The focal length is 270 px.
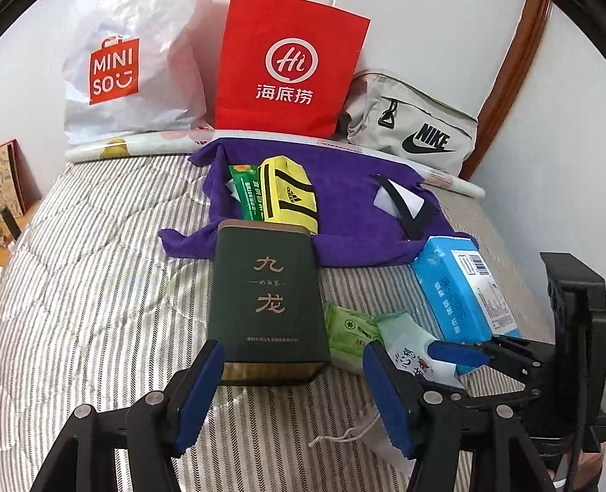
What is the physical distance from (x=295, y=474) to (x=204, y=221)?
26.9cm

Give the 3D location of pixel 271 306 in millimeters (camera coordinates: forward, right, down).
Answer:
(166, -20, 39)

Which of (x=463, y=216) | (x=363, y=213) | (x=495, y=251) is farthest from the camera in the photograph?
(x=463, y=216)

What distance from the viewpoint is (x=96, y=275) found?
20.6 centimetres

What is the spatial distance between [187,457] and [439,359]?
0.739 feet

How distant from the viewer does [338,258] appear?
0.272m

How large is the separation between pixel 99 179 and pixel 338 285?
1.197 feet

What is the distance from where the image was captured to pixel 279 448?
6.06 inches

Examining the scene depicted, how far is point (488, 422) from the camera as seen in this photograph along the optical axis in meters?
0.054

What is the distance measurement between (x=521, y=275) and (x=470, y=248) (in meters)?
0.296

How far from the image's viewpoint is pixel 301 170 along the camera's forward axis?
0.326 meters

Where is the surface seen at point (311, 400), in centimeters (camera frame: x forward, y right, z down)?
(18.6, 0.8, 12.3)

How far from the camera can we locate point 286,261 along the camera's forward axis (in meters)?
0.195

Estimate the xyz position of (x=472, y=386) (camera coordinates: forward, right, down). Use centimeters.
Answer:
(22.5, 19.9, 15.3)

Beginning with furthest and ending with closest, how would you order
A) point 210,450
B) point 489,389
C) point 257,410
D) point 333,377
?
point 489,389 > point 333,377 > point 257,410 > point 210,450

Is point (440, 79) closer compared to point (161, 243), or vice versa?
point (161, 243)

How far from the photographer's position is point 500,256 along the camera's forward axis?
0.436 metres

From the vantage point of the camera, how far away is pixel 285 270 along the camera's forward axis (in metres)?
0.189

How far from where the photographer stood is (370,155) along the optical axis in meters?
0.442

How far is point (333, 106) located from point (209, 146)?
242 millimetres

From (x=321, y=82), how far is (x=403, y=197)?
0.798 feet
